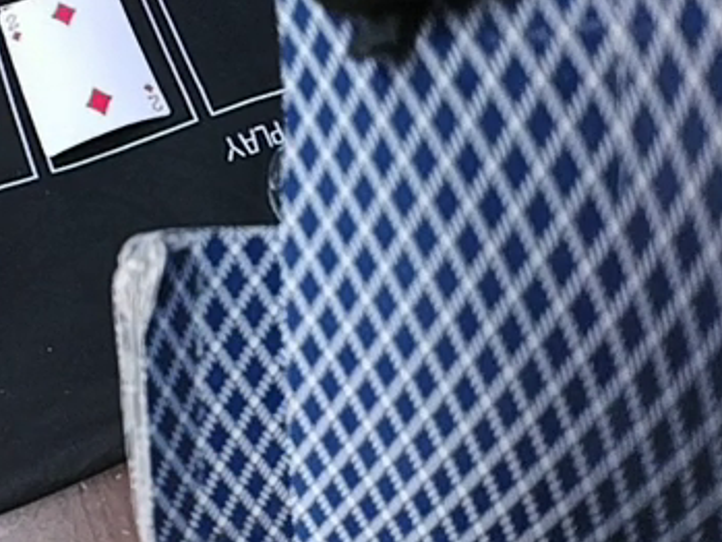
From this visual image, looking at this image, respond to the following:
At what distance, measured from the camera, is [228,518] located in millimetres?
68

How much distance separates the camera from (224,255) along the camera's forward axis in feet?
0.214

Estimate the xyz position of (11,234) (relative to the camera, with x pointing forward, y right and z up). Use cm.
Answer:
(26.5, -14.4, 1.2)

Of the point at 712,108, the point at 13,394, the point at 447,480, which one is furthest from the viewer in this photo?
the point at 13,394

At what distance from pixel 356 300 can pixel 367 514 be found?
22 millimetres

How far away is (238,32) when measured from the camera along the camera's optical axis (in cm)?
32.2

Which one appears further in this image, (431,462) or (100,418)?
(100,418)

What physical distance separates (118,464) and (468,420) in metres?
0.228

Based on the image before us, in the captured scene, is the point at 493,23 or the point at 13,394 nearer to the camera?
the point at 493,23

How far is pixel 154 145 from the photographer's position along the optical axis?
0.296 metres

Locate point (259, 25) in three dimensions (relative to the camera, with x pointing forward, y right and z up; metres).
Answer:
(0.326, -0.050, 0.119)

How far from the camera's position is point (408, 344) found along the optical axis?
59 mm

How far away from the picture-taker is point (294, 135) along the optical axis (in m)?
0.061

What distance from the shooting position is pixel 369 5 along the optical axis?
4.8 centimetres

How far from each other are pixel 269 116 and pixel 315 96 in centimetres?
26.5

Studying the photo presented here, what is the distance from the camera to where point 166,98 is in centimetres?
30.3

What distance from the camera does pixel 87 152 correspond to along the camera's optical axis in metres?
0.286

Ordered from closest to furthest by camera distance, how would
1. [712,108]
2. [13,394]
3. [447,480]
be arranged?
1. [712,108]
2. [447,480]
3. [13,394]

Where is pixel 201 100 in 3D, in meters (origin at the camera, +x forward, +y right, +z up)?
(0.308, -0.073, 0.077)

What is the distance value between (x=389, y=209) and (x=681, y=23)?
0.089 ft

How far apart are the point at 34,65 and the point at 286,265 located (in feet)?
0.909

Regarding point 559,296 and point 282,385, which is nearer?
point 559,296
